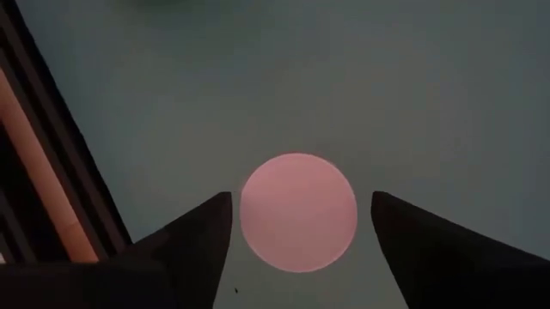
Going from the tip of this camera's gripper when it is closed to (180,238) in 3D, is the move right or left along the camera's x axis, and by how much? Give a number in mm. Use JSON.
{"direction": "left", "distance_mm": 34}

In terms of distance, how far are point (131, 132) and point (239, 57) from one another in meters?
0.087

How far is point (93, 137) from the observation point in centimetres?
18.7

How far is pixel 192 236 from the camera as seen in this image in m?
0.071

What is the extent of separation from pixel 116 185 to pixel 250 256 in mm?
102

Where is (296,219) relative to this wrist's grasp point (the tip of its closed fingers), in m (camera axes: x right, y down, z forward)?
(-0.002, 0.007, 0.007)

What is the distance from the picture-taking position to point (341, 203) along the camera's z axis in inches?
4.57

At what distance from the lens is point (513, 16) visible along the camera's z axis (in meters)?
0.164

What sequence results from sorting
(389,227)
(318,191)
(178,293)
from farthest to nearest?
(318,191) → (389,227) → (178,293)

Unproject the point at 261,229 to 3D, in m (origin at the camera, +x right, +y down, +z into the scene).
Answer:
(-0.007, 0.031, 0.118)

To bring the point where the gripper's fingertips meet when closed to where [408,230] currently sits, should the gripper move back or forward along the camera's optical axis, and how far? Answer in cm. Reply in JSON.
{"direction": "back", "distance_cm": 2.9}

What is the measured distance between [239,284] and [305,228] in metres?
0.088

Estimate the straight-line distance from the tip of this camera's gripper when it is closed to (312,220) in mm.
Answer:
11

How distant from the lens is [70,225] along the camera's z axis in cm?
18.2

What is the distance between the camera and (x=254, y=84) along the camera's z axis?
0.178m

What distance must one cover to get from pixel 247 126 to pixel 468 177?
0.455 feet

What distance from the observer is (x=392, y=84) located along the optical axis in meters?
0.170

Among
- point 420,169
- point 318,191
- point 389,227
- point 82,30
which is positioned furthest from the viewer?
point 82,30

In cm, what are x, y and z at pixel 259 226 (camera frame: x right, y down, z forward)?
(-0.7, 2.9, 11.8)

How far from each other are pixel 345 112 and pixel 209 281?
0.127m

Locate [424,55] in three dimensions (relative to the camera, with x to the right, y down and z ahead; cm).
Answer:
(8.9, -6.2, 16.8)

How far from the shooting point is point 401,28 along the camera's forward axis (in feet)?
0.557

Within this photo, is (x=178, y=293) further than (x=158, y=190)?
No

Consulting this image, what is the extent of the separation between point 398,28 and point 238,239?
165mm

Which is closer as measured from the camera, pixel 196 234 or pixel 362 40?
pixel 196 234

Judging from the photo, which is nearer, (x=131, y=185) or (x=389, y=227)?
(x=389, y=227)

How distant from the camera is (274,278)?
176 millimetres
